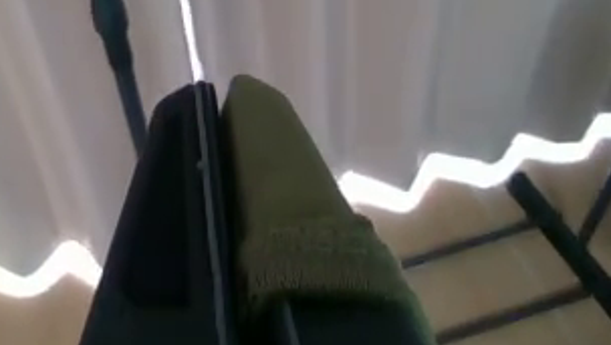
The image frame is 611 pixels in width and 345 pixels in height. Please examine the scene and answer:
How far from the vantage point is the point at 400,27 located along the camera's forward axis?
110.8cm

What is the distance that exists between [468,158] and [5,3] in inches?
38.65

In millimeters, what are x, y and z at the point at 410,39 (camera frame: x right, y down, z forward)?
(163, -219, 1132)

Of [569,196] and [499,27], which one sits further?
[569,196]

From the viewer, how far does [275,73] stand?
1104 mm

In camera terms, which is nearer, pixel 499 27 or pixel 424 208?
pixel 499 27

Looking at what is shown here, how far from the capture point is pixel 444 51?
118.8cm

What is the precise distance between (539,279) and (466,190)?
8.79 inches

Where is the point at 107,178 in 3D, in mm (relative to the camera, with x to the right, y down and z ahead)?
(-360, 12, 1171)

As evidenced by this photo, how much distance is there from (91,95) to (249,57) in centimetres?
26.0

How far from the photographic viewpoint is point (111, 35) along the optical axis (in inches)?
24.31

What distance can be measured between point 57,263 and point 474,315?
829mm

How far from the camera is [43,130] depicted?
1062mm

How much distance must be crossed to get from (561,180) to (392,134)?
1.295 ft

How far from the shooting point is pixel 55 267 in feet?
4.467

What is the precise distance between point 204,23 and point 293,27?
5.58 inches

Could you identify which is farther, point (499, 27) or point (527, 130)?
point (527, 130)

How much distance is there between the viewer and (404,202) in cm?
145.6

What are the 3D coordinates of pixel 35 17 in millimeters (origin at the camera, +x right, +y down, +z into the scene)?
(-375, -217, 866)

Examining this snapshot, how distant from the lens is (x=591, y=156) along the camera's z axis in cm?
151.7

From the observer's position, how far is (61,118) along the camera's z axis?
103.2 centimetres
